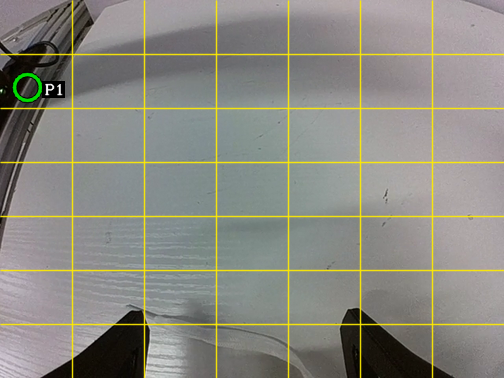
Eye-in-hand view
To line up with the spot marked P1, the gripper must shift left.
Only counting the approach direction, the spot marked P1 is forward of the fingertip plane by 0.184m.
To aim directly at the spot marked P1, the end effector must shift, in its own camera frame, up.
